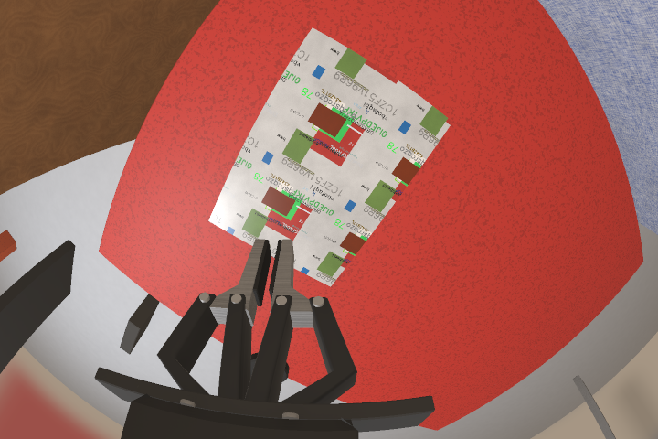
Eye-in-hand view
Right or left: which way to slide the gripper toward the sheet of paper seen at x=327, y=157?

It's right for the sheet of paper seen at x=327, y=157.

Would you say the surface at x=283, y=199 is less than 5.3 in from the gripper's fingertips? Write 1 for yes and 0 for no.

0

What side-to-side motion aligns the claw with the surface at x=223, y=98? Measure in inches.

4.0 in to the left or so.

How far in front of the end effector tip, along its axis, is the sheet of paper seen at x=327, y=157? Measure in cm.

21.5 cm or so.

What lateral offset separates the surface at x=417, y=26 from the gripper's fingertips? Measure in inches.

Around 5.4 in to the right.

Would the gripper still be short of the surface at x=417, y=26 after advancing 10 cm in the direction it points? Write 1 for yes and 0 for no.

1

